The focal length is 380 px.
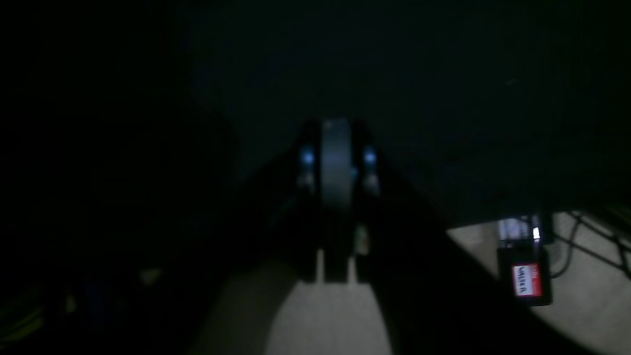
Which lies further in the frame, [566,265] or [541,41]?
[566,265]

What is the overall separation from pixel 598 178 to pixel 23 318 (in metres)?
0.29

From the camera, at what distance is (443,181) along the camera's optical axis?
0.16 metres

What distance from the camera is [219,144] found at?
176 millimetres

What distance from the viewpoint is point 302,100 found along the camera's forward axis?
0.17m

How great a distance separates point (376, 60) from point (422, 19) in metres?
0.02

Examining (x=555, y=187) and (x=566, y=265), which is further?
(x=566, y=265)

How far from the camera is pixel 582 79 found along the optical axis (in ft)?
0.47

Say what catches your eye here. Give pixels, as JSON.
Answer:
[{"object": "small red-and-white label", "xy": [527, 279]}]

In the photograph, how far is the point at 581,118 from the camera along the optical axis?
5.80 inches

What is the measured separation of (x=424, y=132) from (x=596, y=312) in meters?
1.01

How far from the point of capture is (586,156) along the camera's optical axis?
15.0cm

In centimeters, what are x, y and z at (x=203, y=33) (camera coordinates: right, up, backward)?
(-4.8, 6.3, -16.5)

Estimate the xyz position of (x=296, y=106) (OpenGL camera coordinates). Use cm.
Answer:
(-0.8, 3.1, -16.6)

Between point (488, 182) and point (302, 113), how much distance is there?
8.5cm

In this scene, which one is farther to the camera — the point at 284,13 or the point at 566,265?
the point at 566,265

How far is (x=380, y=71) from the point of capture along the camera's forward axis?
0.516ft

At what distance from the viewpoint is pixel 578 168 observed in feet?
0.50
